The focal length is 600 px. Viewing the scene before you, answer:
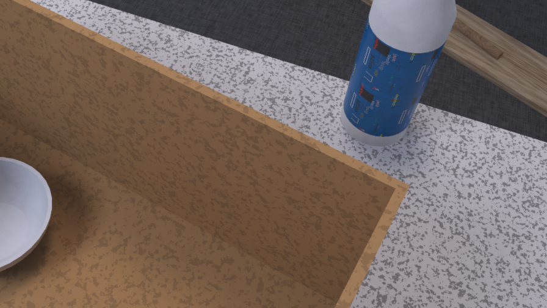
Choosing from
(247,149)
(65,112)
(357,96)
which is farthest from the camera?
(357,96)

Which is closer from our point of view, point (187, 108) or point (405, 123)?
point (187, 108)

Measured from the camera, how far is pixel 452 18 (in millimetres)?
460

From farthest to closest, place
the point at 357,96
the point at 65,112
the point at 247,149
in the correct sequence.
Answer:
the point at 357,96, the point at 65,112, the point at 247,149

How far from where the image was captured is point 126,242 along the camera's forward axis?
48.0 centimetres

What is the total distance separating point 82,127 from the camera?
0.470m

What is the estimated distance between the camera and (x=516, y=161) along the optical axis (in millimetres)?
573

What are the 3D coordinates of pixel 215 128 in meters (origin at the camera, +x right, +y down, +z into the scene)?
(-0.037, -0.016, 0.379)

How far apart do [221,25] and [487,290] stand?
4.087 feet

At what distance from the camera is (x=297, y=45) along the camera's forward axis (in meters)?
1.591

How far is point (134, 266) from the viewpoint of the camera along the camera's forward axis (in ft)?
1.540

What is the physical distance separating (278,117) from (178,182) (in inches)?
6.00

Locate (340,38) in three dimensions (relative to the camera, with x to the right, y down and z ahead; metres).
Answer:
(0.180, -0.311, 1.624)

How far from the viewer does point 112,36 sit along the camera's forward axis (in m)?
0.616

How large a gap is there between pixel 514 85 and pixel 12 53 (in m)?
1.385

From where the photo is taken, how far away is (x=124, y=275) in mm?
464

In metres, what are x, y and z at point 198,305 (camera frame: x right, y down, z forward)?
(-0.056, 0.115, 0.456)

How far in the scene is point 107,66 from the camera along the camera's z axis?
15.37 inches

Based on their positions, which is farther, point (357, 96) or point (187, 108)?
point (357, 96)

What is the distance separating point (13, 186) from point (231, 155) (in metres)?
0.205

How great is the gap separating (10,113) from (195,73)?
0.572ft

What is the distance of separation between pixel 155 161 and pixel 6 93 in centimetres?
14.9

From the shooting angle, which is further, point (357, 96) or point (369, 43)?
point (357, 96)
